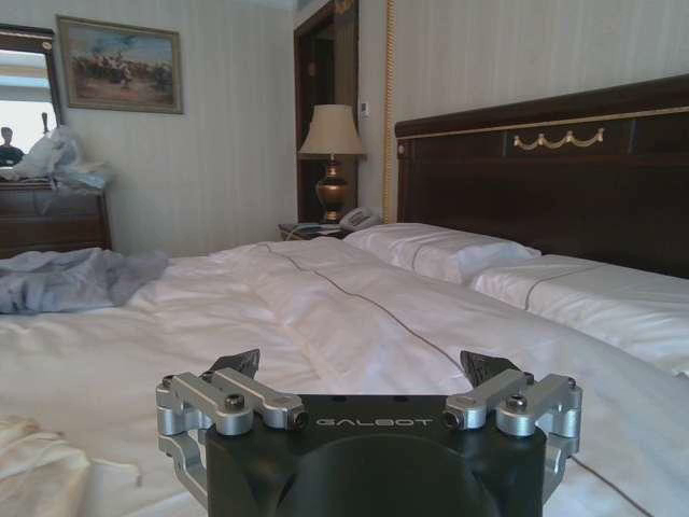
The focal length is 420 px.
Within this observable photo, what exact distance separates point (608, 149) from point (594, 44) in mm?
357

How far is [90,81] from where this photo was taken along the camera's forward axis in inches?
121.32

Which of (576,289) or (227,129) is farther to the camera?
(227,129)

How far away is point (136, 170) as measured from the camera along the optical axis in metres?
3.338

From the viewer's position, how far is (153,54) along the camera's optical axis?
10.547 feet

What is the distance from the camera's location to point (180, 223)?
3.566 meters

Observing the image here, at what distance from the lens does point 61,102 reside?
3.026m

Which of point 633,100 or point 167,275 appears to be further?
point 167,275

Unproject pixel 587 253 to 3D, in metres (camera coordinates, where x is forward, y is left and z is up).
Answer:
(1.401, -0.826, 0.027)

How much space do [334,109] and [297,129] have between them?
1332mm

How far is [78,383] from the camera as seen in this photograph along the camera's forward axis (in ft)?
2.357

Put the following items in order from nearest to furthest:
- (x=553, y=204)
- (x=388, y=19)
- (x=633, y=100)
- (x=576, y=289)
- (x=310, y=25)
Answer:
(x=576, y=289) < (x=633, y=100) < (x=553, y=204) < (x=388, y=19) < (x=310, y=25)

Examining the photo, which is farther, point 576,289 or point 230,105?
point 230,105

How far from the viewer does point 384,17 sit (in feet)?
7.863

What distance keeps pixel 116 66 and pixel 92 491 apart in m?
3.455

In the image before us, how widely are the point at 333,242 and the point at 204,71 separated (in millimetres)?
2456

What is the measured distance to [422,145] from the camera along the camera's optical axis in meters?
2.115

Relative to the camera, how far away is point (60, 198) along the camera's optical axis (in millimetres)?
2745

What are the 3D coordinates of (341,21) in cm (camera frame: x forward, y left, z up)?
(279.8, -1.3, 160.9)

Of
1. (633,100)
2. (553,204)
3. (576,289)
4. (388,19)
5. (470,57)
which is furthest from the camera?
(388,19)

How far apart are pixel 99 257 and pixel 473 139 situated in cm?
149.5

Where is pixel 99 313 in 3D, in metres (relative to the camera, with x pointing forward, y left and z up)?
(1.054, 0.604, -0.131)

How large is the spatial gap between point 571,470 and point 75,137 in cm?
332.2
